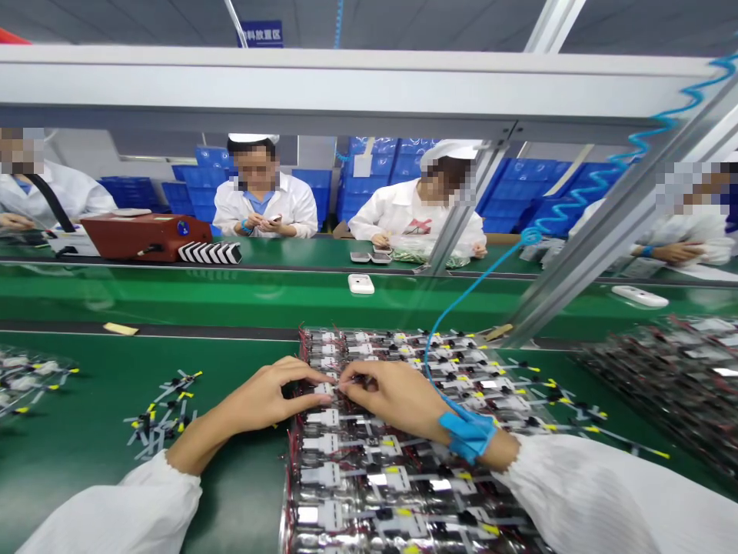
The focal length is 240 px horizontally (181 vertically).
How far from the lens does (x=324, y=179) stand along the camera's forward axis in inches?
129.27

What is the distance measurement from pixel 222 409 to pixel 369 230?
102.4cm

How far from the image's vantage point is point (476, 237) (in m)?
1.08

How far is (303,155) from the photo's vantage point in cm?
451.0

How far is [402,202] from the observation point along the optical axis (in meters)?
1.08

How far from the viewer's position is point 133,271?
2.244 feet

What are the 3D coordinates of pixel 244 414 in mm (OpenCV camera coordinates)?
(-128, 190, 225)

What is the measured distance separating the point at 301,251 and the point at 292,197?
0.35 meters

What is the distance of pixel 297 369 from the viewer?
280 millimetres

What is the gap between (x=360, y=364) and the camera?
28.3 cm

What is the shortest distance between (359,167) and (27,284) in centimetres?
301.0

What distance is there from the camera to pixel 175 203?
116.44 inches

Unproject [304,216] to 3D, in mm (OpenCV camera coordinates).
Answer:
(-312, -388, 1138)

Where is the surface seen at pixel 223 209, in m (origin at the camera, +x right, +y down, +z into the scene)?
(-0.702, -0.440, 1.056)

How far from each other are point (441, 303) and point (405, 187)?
0.63 meters

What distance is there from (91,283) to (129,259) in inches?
14.15

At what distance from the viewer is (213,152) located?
292.2cm

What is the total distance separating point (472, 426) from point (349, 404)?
5.78 inches
